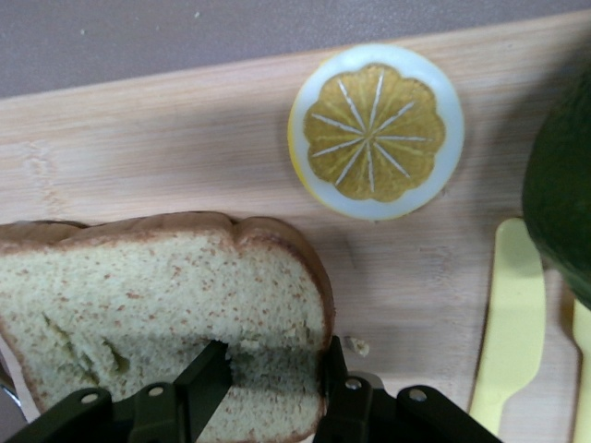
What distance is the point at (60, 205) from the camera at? Roughly 15.2 centimetres
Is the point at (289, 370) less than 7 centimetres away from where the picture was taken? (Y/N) N
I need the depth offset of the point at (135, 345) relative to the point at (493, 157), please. Roughly 2.4 centimetres
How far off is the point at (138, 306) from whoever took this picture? Roughly 13.8 centimetres
